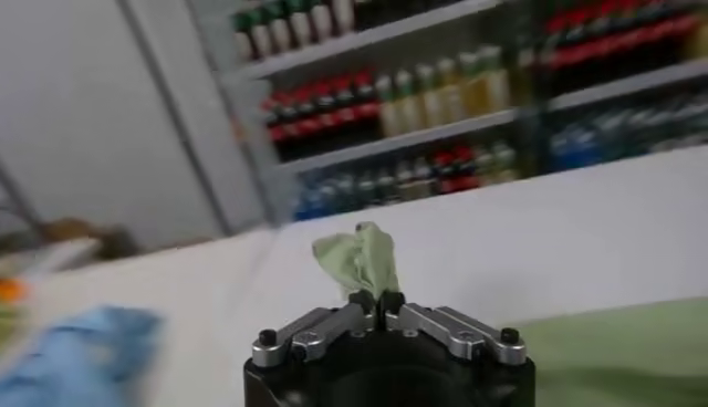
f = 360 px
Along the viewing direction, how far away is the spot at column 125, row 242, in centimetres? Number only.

228.9

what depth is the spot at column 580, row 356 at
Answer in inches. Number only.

11.8

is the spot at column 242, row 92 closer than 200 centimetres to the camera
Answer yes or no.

Yes.

